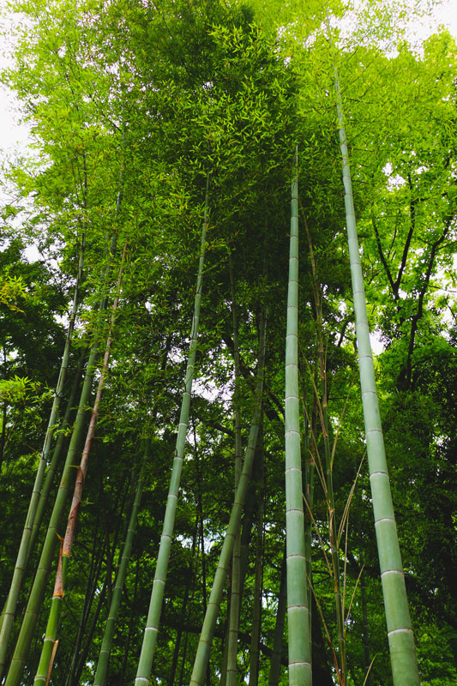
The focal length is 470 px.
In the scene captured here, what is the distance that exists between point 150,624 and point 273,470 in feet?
8.93

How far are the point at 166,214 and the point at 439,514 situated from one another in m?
4.62

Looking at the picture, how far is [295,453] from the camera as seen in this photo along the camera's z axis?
92.4 inches

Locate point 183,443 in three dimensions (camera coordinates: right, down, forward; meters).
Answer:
(-0.31, 0.69, 3.21)

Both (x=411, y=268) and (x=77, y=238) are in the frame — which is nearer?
(x=77, y=238)

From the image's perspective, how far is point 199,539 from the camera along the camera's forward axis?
6.57 meters

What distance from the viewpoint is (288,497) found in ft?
7.38

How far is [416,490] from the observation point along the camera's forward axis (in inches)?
215

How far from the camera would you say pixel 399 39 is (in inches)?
173

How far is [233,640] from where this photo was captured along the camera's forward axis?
3592mm

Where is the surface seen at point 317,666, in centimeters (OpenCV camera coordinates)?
(99, 359, 518)

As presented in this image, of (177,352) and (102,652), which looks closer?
(102,652)

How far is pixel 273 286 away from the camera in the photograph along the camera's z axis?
4.55 meters

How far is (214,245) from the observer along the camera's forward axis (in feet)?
13.1

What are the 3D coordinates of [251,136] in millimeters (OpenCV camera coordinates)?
(197, -1753, 3973)

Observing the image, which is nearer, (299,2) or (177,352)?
(299,2)

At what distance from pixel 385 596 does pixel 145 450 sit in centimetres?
338

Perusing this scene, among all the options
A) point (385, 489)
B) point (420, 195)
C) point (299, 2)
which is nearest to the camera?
point (385, 489)

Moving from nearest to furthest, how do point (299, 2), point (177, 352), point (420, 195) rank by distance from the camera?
1. point (299, 2)
2. point (177, 352)
3. point (420, 195)

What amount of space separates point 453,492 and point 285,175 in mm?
3988

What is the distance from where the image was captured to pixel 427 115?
413 cm

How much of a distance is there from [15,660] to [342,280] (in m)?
3.95

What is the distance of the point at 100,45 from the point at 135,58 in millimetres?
362
